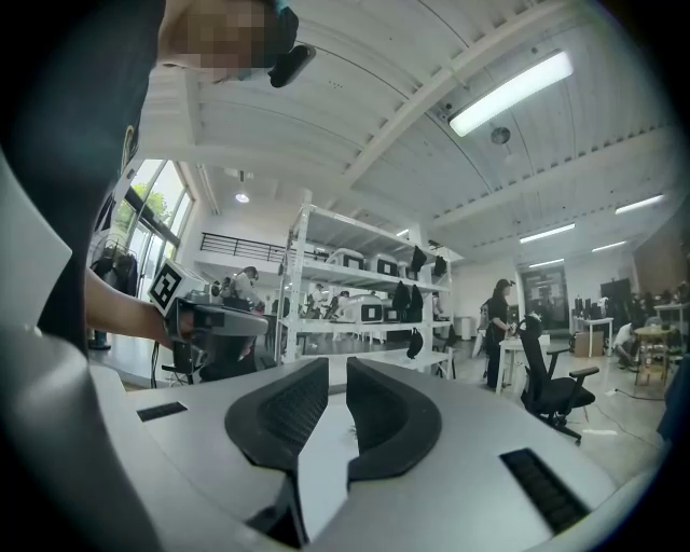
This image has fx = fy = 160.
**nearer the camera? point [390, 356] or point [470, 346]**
Checking point [390, 356] against point [470, 346], the one with less depth is point [390, 356].

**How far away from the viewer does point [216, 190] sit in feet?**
The range from the camera to point [216, 190] is 14.7 ft.

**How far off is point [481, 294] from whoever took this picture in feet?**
Relative to the camera, point [481, 294] sits at a depth of 13.1 ft.

